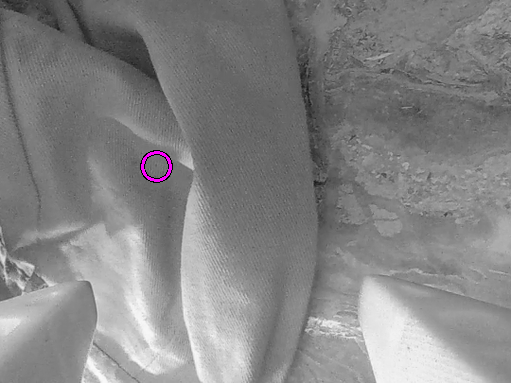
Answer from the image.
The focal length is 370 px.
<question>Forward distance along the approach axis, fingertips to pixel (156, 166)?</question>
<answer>112 mm.</answer>
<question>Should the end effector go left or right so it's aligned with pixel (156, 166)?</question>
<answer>Left.</answer>
